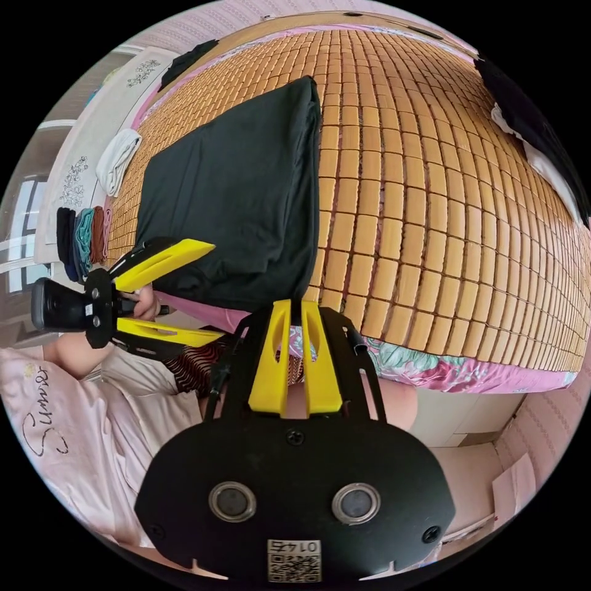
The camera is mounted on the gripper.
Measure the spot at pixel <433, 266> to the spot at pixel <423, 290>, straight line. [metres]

My estimate is 0.024 m.

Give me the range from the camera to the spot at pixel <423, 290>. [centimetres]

The spot at pixel <423, 290> sits about 13.5 cm away.

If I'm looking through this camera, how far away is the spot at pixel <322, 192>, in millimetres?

Roughly 153 mm.

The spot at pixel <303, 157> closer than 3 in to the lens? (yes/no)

No.

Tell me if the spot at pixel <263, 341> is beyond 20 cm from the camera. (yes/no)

No.

